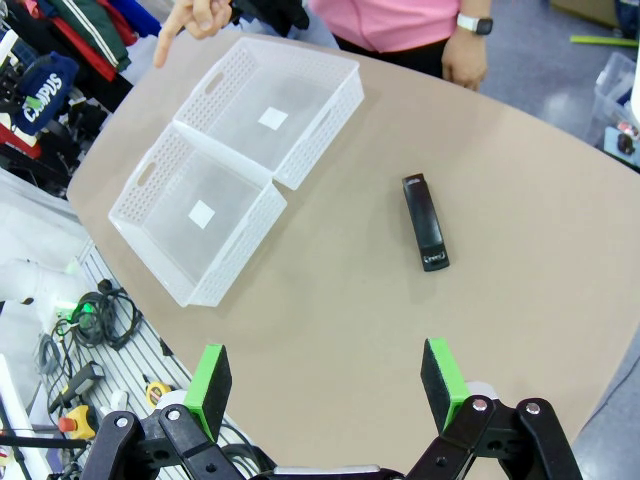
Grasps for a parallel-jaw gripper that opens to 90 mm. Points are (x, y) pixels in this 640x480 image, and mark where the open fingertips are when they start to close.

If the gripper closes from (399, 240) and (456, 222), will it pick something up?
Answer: Yes

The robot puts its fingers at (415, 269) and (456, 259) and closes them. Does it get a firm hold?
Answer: No

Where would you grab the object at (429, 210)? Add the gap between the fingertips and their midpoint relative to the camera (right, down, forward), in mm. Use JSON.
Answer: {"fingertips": [[406, 229], [445, 219]], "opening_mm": 51, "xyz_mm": [131, -28, 440]}

